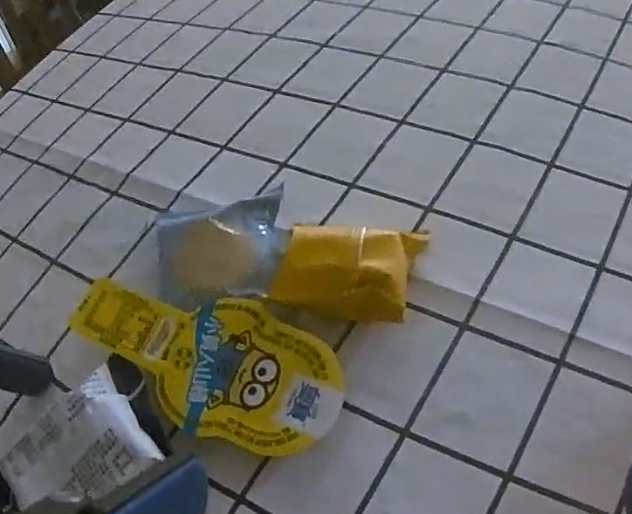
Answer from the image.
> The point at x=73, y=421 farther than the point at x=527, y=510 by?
Around 3.6 centimeters.
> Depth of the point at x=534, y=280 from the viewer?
Around 24.3 centimeters.
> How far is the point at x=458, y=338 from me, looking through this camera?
Around 23.5 centimeters.
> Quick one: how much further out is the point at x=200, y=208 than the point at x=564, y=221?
Around 4.6 centimeters.
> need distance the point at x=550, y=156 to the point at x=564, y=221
Around 4.0 centimeters.
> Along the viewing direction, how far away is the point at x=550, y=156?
Around 28.2 centimeters.
